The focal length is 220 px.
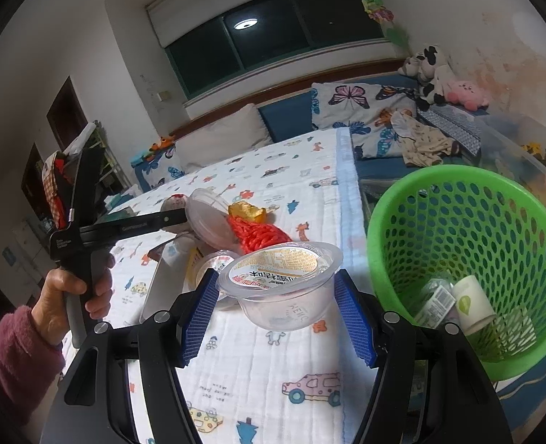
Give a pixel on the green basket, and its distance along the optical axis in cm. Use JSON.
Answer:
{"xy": [465, 235], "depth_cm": 25.6}

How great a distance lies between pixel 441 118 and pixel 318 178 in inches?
36.86

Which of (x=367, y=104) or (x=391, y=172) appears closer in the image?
(x=391, y=172)

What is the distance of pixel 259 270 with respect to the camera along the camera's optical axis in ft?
0.419

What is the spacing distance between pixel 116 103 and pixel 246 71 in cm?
124.3

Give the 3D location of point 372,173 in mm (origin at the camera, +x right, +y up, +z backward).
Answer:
(427, 204, -867)

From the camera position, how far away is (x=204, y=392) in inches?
5.81

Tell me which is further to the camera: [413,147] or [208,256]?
[413,147]

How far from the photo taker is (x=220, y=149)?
1.228m

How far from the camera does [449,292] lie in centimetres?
24.5

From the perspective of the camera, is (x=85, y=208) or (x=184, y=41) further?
(x=184, y=41)

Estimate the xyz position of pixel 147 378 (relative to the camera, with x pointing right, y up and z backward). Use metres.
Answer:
(-0.036, -0.045, -0.044)

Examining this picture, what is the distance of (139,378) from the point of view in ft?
0.555

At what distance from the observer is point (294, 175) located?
1.317 ft

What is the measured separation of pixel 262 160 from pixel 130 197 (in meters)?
1.635

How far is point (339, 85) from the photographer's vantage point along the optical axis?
39.29 inches

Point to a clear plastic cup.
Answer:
[280,282]

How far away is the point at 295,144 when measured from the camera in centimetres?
54.3

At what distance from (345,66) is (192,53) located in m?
1.513
